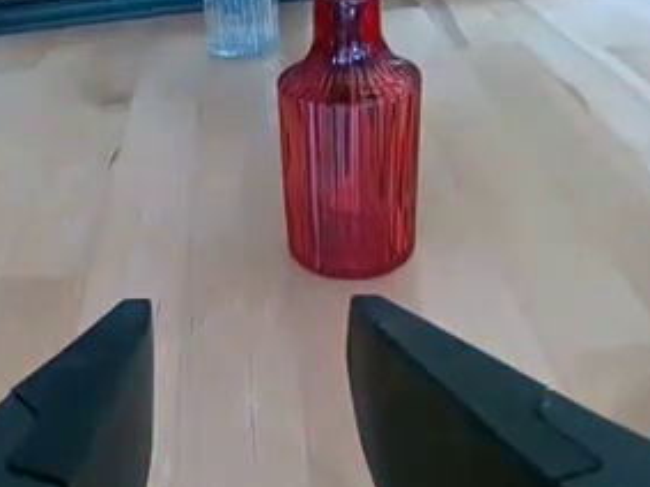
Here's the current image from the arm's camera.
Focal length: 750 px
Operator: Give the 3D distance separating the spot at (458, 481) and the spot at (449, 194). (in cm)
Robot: They're about 32.5cm apart.
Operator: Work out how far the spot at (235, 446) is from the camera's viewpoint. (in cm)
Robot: Somewhere near 26.0cm.
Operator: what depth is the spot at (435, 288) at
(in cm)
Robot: It's roughly 33.4cm from the lens.
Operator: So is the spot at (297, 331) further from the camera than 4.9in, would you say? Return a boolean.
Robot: true
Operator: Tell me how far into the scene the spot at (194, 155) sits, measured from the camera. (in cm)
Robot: The camera is 43.5cm from the spot at (194, 155).
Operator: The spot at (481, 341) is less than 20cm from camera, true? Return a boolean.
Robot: false
